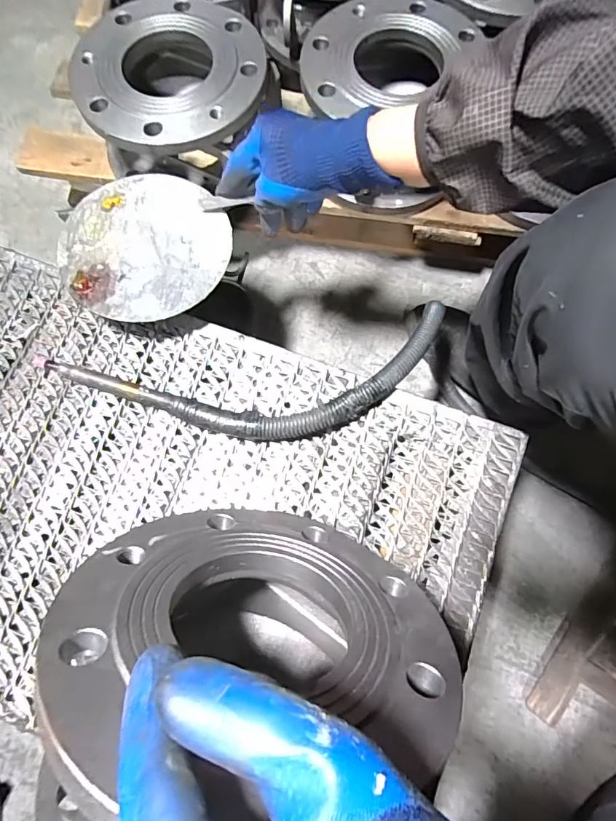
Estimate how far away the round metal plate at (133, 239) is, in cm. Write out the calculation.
Edge pixels: (57, 248), (232, 248)
Actual span ≈ 17.3 cm
Span in pixels = 232 − 57 = 175 px
Focal length ≈ 450 px
Depth = focal length × actual span / span in pixels = 450 × 17.3 / 175 = 44.5 cm
